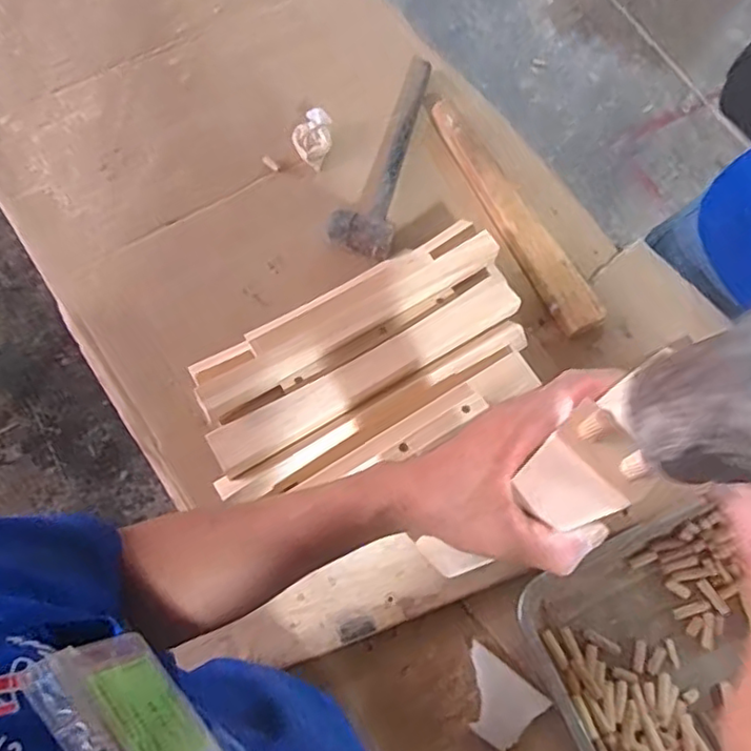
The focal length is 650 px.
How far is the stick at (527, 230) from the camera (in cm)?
83.1
